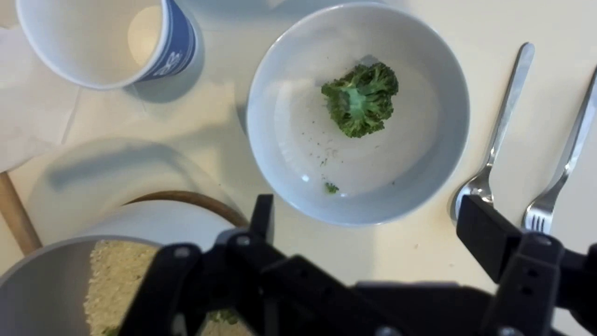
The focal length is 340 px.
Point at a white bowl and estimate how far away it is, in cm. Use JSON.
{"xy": [388, 168], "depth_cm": 32.4}
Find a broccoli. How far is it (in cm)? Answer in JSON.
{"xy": [359, 94], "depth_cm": 30.2}
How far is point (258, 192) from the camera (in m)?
0.34
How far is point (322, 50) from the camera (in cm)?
29.7
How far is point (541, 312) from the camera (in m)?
0.08
